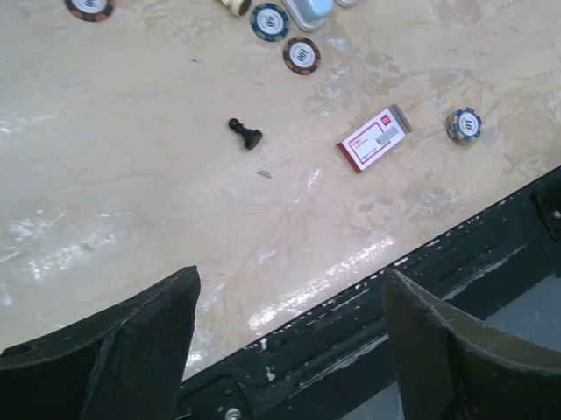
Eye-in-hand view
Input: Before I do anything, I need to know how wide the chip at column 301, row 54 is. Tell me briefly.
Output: Looks like 1.5 in.
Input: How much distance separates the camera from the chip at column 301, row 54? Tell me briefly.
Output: 15.2 in from the camera.
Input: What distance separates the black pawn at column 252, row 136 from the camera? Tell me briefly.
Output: About 13.8 in.
